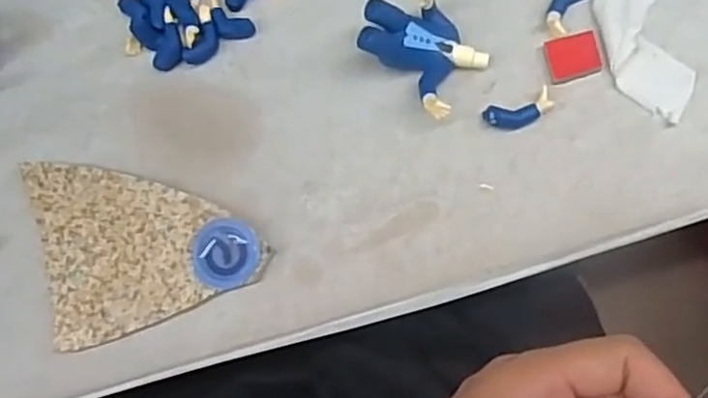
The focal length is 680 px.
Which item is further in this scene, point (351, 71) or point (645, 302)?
point (645, 302)

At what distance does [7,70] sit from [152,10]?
0.256 feet

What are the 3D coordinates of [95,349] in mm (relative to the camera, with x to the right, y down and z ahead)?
(-112, 65, 295)

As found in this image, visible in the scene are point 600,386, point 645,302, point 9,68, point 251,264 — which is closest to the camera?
point 600,386

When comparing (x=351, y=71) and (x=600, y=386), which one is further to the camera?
(x=351, y=71)

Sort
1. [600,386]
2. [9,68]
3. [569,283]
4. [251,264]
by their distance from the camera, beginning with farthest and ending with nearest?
[569,283], [9,68], [251,264], [600,386]

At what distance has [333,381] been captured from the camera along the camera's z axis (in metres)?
0.373

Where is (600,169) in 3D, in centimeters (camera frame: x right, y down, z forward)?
(10.6, -1.3, 29.3)

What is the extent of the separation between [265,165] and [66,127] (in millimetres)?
96

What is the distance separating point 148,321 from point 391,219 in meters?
0.114

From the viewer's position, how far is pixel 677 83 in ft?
0.965

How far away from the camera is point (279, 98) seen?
30.9 centimetres

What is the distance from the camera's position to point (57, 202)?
0.306 meters

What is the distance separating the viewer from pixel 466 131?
301 mm

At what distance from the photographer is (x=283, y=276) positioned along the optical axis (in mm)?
297

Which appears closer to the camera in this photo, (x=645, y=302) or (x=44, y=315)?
(x=44, y=315)

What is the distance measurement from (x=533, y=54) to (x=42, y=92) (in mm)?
229

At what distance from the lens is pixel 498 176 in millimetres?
296

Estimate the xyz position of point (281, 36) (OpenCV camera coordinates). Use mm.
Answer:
(-33, -75, 314)

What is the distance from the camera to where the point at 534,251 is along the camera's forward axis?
0.290 m

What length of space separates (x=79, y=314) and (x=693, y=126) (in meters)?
0.278

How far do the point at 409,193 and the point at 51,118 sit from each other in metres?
0.171

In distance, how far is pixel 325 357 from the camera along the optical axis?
371 millimetres
